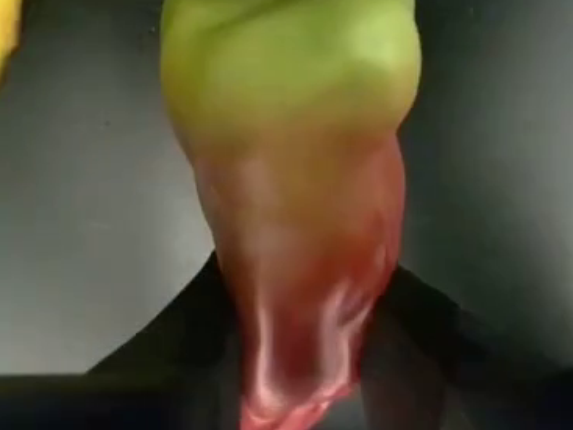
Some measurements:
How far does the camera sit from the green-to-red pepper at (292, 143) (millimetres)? 62 mm
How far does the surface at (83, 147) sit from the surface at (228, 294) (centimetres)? 4.6 cm
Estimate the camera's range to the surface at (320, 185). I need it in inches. 2.6 in
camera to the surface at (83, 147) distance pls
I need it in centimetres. 10.1 cm
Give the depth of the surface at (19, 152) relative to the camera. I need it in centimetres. 10.1 cm
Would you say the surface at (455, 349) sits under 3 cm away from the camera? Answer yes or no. no
